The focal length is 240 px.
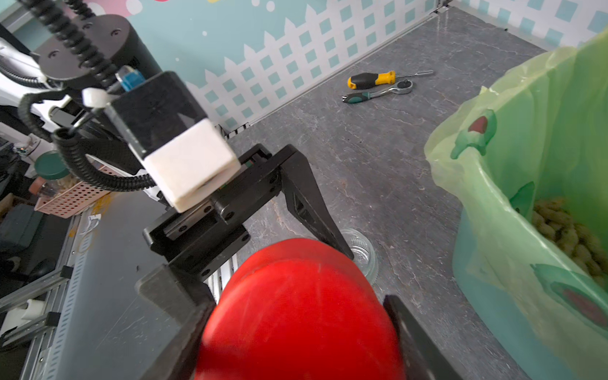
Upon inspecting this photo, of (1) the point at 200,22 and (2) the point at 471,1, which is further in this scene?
(2) the point at 471,1

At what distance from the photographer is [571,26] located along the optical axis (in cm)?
47.1

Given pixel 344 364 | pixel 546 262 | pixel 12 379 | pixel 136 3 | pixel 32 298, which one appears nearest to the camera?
pixel 344 364

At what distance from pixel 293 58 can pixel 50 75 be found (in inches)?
25.10

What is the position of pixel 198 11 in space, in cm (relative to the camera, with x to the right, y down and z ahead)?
(-24.2, -37.9, 53.4)

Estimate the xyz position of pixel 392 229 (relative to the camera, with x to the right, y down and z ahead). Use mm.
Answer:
(149, 62, 423)

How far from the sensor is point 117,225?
682mm

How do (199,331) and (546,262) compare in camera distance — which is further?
(546,262)

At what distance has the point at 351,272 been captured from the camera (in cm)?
8.7

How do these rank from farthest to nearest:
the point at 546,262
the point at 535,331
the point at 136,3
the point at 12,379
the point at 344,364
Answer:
the point at 12,379 > the point at 136,3 > the point at 535,331 > the point at 546,262 > the point at 344,364

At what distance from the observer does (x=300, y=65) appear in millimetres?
706

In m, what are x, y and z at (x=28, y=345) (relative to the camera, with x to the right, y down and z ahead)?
(-0.692, 0.365, 0.586)

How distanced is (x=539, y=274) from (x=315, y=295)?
14.2cm

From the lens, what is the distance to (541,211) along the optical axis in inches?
11.50

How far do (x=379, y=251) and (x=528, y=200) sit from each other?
0.713 feet

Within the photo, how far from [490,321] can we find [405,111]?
1.261 ft

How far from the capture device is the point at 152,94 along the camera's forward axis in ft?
0.296

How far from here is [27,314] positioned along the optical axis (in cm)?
61.8

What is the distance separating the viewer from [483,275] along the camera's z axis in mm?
226

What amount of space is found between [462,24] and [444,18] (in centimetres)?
5.1

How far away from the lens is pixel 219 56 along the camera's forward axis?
61.5cm

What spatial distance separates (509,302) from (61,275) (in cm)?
93.9

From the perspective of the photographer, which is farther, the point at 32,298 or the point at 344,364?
the point at 32,298
